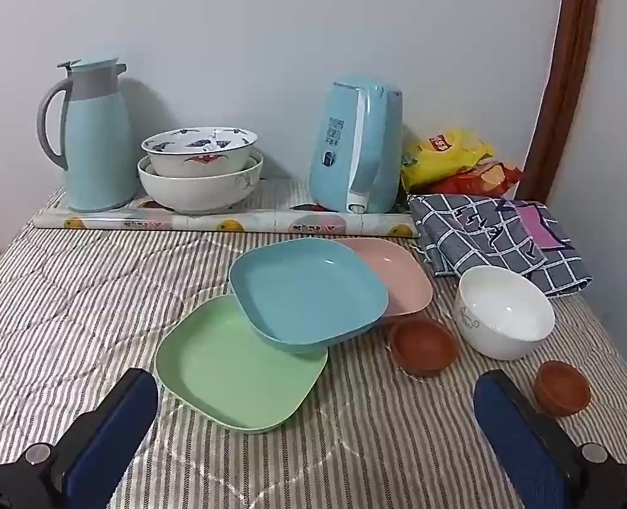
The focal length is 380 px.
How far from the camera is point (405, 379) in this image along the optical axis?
35.5cm

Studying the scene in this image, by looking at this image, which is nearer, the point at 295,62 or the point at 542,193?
the point at 295,62

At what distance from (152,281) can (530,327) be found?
17.87 inches

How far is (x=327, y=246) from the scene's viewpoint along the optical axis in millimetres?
424

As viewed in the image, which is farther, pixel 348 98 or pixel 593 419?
pixel 348 98

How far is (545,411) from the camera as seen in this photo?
0.314 m

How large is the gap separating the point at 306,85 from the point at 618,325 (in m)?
0.709

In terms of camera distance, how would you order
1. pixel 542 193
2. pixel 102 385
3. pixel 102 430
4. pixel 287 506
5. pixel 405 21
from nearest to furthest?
1. pixel 102 430
2. pixel 287 506
3. pixel 102 385
4. pixel 405 21
5. pixel 542 193

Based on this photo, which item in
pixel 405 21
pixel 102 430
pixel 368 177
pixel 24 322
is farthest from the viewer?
pixel 405 21

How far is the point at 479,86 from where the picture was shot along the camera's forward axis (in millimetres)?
641

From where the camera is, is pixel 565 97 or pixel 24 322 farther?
pixel 565 97

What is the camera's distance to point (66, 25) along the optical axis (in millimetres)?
473

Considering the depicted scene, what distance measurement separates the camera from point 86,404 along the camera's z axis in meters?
0.287

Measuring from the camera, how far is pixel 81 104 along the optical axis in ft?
1.489

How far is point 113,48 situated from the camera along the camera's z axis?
0.520 meters

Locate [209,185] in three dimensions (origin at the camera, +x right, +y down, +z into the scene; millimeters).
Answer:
(-139, -93, 491)

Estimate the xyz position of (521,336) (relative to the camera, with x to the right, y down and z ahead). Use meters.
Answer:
(0.244, 0.095, 0.391)

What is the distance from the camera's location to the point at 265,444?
0.283 m

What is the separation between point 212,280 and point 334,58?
0.426 metres

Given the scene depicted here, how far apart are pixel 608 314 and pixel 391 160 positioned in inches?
19.55

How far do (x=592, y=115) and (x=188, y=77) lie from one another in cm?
76.1

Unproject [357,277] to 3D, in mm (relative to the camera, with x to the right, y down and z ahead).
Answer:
(47, 24, 398)

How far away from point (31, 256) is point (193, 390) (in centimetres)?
34.8
